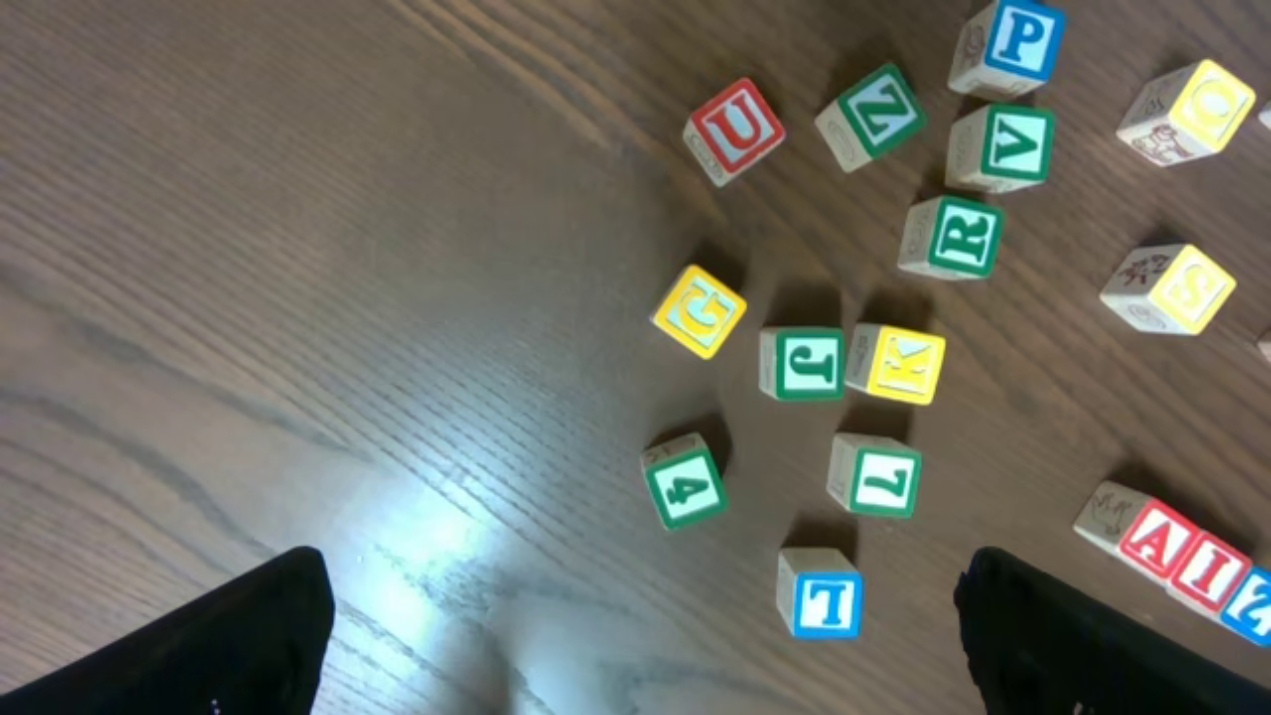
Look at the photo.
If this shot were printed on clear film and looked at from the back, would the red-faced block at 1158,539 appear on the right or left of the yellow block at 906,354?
left
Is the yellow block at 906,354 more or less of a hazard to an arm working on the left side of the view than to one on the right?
less
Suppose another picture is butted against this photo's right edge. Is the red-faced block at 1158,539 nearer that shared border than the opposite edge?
yes
